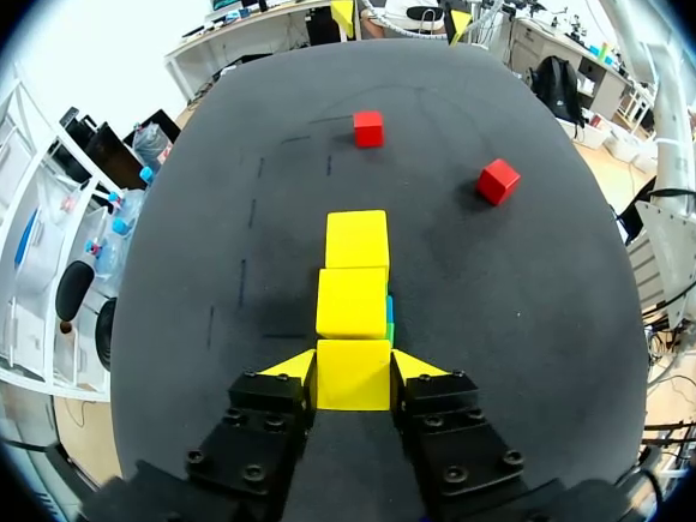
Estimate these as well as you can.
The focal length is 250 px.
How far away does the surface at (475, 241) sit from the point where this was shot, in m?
Roughly 0.209 m.
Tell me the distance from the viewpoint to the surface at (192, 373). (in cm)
Roughly 18.9 cm.
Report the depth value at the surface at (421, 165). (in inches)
Roughly 9.8 in.
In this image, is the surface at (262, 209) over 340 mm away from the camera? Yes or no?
No.
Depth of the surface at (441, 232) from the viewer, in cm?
Roughly 21.7 cm.
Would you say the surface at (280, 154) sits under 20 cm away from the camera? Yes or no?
No.
